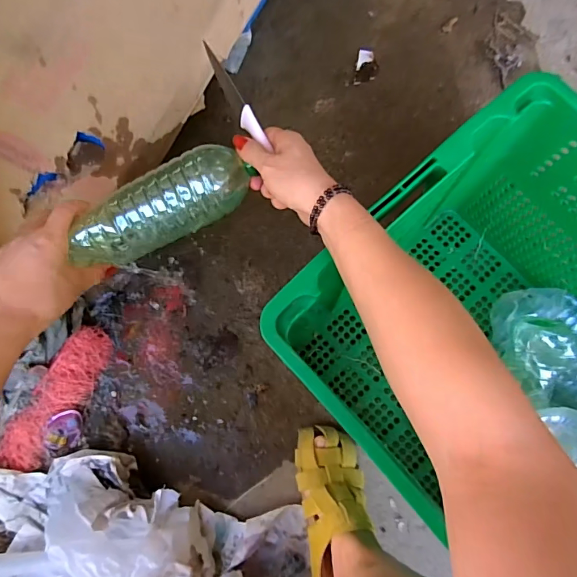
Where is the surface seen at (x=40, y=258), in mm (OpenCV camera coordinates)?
(-236, -28, 391)

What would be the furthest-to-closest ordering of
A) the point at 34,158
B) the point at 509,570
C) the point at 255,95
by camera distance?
the point at 255,95, the point at 34,158, the point at 509,570

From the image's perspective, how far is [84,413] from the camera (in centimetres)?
68.0

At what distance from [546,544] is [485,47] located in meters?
0.90

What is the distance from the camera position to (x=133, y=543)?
556mm

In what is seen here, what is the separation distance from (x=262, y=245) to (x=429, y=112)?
0.41 metres

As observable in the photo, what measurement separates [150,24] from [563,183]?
656mm

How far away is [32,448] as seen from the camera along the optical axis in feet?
2.13

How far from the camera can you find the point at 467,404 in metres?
0.28

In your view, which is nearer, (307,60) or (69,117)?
(69,117)

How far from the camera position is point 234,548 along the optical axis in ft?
2.05

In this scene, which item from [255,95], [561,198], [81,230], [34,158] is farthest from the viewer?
[255,95]

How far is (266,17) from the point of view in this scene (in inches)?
33.75

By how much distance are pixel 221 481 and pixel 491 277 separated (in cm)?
57.3

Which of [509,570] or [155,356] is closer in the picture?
[509,570]

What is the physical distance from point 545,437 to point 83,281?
418 mm

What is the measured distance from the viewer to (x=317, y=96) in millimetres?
818

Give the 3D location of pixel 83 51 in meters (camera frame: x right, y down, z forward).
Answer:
(-0.329, -0.379, 0.670)

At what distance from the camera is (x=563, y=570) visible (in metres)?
0.20

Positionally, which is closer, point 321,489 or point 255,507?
point 321,489

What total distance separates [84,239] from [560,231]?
61.0cm

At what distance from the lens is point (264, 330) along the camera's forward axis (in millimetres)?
411

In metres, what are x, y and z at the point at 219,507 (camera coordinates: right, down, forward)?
(-0.112, 0.356, 0.666)
